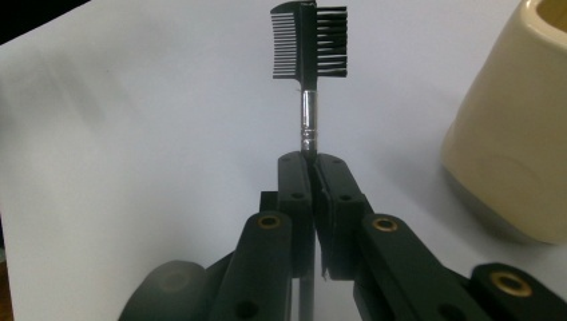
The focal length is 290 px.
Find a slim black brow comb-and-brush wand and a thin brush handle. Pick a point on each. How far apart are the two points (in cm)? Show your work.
Slim black brow comb-and-brush wand: pixel (309, 27), depth ≈ 8.1 cm
Thin brush handle: pixel (308, 94), depth ≈ 8.5 cm
Offset across the image ≈ 1.8 cm
Depth offset = 8.5 − 8.1 = 0.4 cm
Total distance = √(offset across the image² + depth offset²) = √(1.8² + 0.4²) = 1.8 cm
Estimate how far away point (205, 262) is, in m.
0.190
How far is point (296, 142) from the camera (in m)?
0.223
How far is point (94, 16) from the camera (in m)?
0.372
